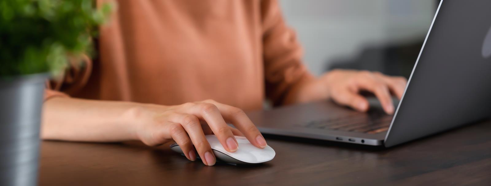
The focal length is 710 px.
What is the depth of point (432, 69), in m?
0.760
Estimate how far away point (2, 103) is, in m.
0.551
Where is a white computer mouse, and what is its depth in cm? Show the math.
Location: (239, 154)
Opposite edges: (170, 145), (273, 155)
Size in pixels = √((273 - 170)² + (155 - 145)²) = 103 px
Actual size ≈ 10.7 cm
Distance from the camera = focal length × actual size / size in pixels = 710 × 10.7 / 103 = 73.8 cm
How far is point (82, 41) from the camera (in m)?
0.541
